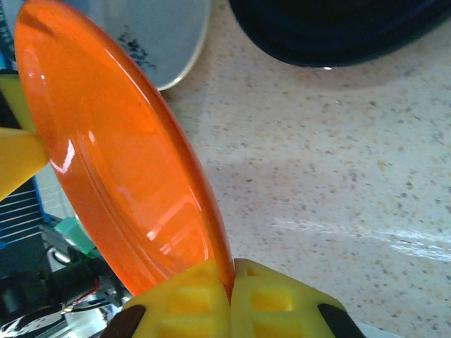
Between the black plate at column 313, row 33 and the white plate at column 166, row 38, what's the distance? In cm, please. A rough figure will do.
About 14 cm.
